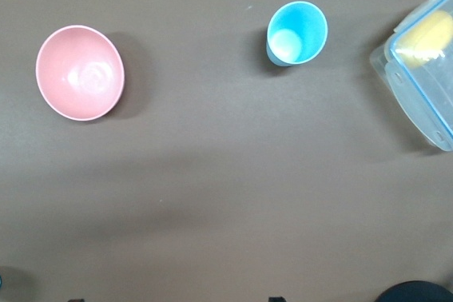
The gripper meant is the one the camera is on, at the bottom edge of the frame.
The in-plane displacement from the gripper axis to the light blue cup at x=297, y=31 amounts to 16.2 cm to the right and 26.0 cm up.
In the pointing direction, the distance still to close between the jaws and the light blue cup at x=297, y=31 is 32.8 cm.
